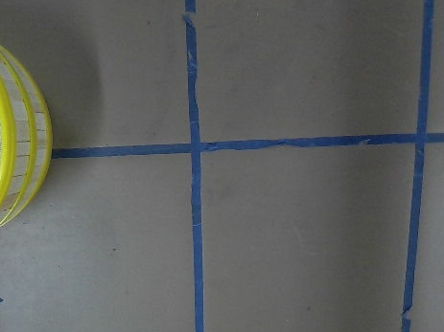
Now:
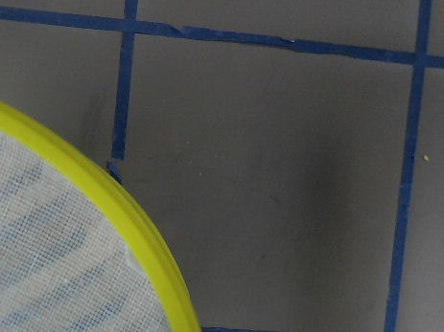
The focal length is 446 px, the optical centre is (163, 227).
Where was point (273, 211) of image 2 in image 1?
[319, 37]
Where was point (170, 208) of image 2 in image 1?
[236, 46]
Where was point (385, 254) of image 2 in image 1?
[416, 62]
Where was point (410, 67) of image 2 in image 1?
out of view
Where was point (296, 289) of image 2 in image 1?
[343, 100]
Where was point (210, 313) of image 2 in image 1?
[275, 128]
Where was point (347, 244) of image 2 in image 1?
[383, 57]
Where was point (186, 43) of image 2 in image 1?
out of view
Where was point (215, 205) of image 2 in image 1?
[271, 38]
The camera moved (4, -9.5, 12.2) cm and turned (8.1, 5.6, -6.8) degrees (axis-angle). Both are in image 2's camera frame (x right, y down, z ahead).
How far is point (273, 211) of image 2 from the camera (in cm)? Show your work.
Match in image 1: (319, 37)
Lens distortion: small
Without the rotation = (319, 37) rotated by (-8.1, -5.6, 6.8) degrees = (282, 128)
Disparity in y = 128 - 211 = -83 px
Pixels from centre = 128 - 227 = -99 px
Depth = (focal length * move down - pixels from centre * move ahead) / disparity = (446 * (-9.5) - (-99) * 12.2) / (-83) = (-4237 - (-1207.8)) / (-83) = -3029.2 / (-83) = 36.5 cm
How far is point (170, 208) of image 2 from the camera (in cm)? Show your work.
Match in image 1: (236, 46)
Lens distortion: small
Without the rotation = (236, 46) rotated by (-8.1, -5.6, 6.8) degrees = (206, 124)
Disparity in y = 124 - 208 = -84 px
Pixels from centre = 124 - 227 = -103 px
Depth = (focal length * move down - pixels from centre * move ahead) / disparity = (446 * (-9.5) - (-103) * 12.2) / (-84) = (-4237 - (-1256.6)) / (-84) = -2980.4 / (-84) = 35.5 cm
